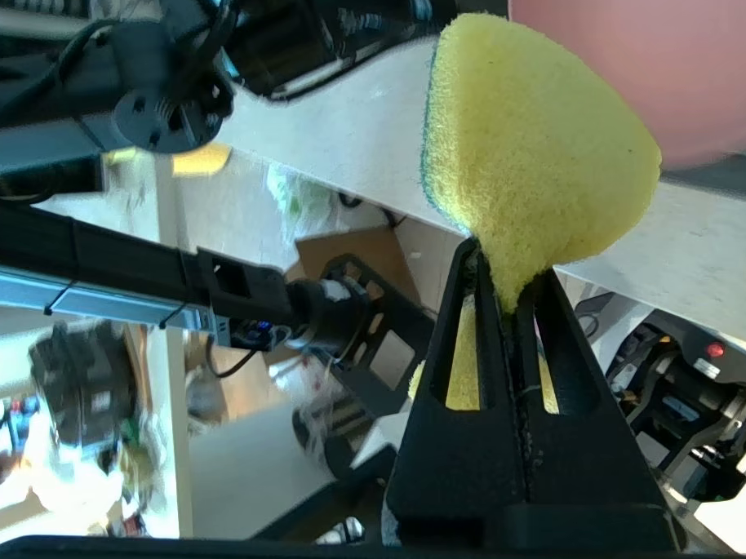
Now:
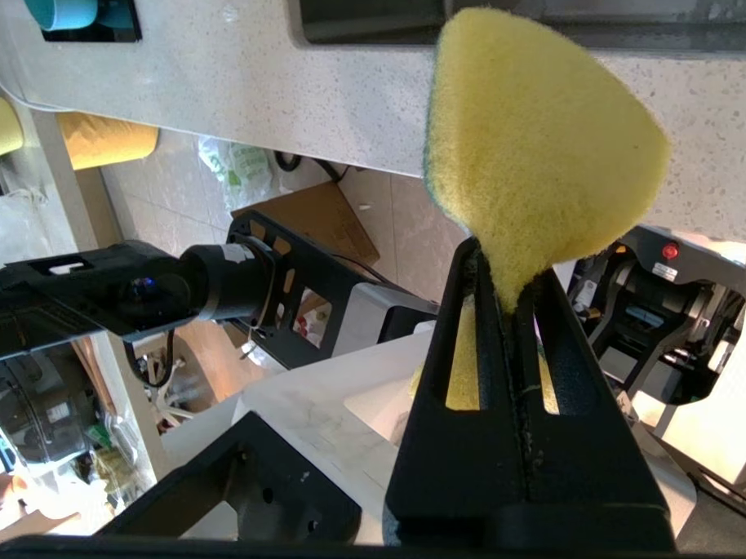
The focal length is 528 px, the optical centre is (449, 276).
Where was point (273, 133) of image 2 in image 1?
[393, 193]
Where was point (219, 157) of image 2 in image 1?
[285, 184]
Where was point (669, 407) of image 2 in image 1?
[692, 502]
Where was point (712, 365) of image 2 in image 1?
[740, 467]
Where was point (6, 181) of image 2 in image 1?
[109, 181]
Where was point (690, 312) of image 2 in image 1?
[726, 412]
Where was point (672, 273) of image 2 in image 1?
[714, 371]
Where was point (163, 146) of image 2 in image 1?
[232, 165]
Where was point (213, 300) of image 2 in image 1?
[311, 330]
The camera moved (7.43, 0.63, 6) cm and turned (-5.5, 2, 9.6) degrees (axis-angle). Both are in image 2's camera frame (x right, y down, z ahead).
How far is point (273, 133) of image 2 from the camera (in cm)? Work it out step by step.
In image 1: (393, 193)
Lens distortion: small
Corrected for the turn = (393, 193) rotated by (5.5, -2, -9.6) degrees = (355, 152)
Shift in x = 355 - 273 = 82 px
Pixels from centre = 355 - 449 = -94 px
Depth = (focal length × move right - pixels from centre × move ahead) / shift = (528 × 7.43 - (-94) × 6) / 82 = (3923.04 - (-564)) / 82 = 4487.04 / 82 = 54.7 cm
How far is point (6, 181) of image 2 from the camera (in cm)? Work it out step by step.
In image 1: (109, 181)
Lens distortion: small
Corrected for the turn = (109, 181) rotated by (5.5, -2, -9.6) degrees = (60, 188)
Shift in x = 60 - 6 = 54 px
Pixels from centre = 60 - 449 = -389 px
Depth = (focal length × move right - pixels from centre × move ahead) / shift = (528 × 7.43 - (-389) × 6) / 54 = (3923.04 - (-2334)) / 54 = 6257.04 / 54 = 115.9 cm
